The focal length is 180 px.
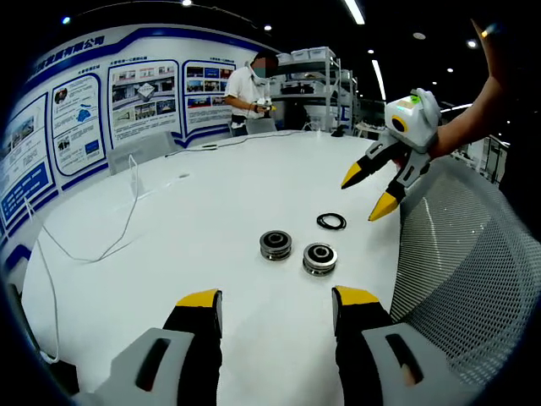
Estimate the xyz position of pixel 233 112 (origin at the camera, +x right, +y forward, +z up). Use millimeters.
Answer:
(-395, 1512, 917)

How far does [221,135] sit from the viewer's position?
254.9 centimetres

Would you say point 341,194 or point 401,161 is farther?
point 341,194

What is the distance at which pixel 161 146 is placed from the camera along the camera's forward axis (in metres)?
0.926

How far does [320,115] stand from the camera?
2.616 metres

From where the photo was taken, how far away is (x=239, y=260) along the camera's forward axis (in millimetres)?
223

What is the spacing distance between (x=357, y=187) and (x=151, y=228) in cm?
48.0

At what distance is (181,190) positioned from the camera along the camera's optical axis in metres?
0.425

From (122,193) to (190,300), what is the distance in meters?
0.589

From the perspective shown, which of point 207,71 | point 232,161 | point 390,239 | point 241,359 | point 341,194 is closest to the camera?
point 241,359

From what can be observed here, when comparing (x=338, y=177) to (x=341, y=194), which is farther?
(x=338, y=177)

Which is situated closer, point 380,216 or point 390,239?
point 380,216

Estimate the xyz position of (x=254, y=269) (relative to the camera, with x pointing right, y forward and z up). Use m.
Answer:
(-0.025, 0.209, -0.075)

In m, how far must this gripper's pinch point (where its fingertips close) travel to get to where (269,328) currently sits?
0.062

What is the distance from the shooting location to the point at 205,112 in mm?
2158

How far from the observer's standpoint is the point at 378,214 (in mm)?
215

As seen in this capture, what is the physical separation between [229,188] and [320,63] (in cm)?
257.8

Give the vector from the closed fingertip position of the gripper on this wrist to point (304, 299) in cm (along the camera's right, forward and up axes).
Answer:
(2.8, 5.4, -3.8)

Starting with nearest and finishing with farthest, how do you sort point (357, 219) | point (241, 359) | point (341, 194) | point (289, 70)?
1. point (241, 359)
2. point (357, 219)
3. point (341, 194)
4. point (289, 70)

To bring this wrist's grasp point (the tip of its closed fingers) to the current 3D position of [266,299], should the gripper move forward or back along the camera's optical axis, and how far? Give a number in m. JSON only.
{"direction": "forward", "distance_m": 0.057}

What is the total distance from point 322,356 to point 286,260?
13.0cm

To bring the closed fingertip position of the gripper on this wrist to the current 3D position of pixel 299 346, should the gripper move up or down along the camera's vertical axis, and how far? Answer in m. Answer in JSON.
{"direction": "down", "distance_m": 0.065}

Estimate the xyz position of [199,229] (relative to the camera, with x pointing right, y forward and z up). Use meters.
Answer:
(-0.126, 0.280, -0.037)

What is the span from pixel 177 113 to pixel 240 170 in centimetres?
202.3

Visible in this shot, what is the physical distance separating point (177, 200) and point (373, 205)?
1.435 feet

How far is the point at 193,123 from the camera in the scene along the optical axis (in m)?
2.075

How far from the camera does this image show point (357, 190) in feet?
1.340
